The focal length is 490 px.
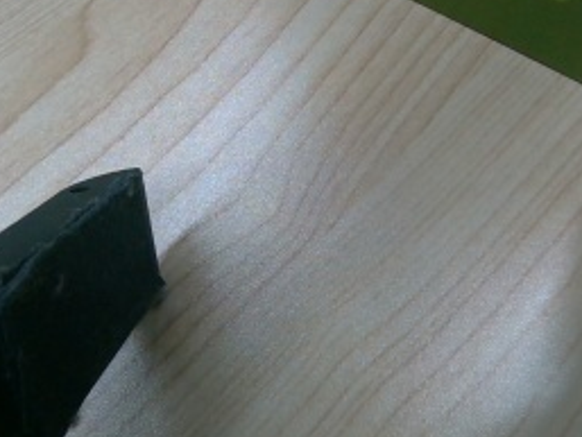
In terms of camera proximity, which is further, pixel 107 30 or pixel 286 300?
pixel 107 30

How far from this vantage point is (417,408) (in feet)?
0.265

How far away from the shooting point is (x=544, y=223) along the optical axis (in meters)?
0.089

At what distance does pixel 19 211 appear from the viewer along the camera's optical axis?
10.2 centimetres

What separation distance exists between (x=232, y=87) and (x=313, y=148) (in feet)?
0.077

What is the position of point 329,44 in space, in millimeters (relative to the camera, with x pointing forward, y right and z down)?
(110, 9, -40)

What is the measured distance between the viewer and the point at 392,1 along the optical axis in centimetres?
11.3

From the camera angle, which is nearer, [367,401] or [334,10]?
[367,401]

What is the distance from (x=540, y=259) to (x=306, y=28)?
7.2cm

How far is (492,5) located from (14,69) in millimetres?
105

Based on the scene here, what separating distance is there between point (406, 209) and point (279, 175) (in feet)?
0.086

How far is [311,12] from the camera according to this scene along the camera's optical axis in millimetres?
114

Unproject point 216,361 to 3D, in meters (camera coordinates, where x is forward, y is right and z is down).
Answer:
(0.088, -0.012, 0.024)

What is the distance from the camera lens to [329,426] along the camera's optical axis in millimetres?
82

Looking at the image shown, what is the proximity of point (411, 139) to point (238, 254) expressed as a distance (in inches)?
1.65

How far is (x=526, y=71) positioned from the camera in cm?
10.2

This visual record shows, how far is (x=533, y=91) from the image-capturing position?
0.100m

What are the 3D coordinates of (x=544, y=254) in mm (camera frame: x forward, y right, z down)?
(87, 48, 7)

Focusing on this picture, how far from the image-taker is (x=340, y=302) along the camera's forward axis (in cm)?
8.9

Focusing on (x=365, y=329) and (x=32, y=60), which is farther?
(x=32, y=60)

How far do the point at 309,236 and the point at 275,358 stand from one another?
0.023m
